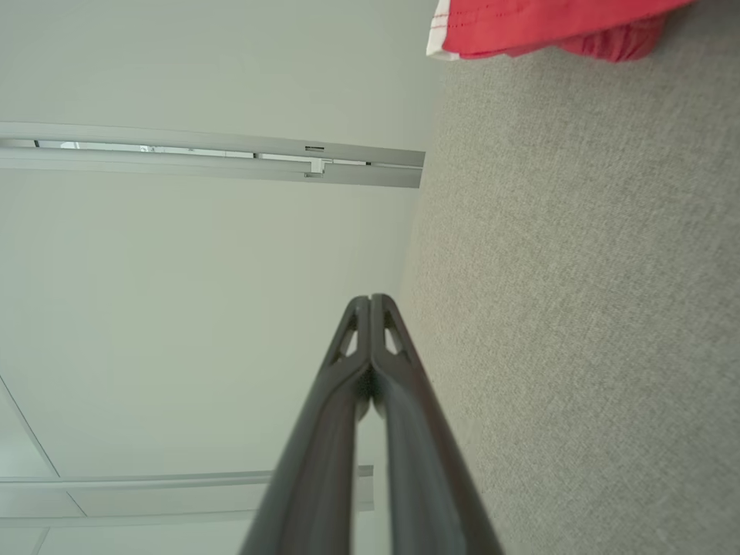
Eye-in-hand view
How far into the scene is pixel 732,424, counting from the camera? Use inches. 4.8 in
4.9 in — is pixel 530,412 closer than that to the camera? no
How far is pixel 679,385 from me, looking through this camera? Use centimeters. 14.1 cm
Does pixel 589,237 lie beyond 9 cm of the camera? yes
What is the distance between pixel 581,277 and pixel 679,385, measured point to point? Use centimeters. 6.4 cm
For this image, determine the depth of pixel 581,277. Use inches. 7.5 in
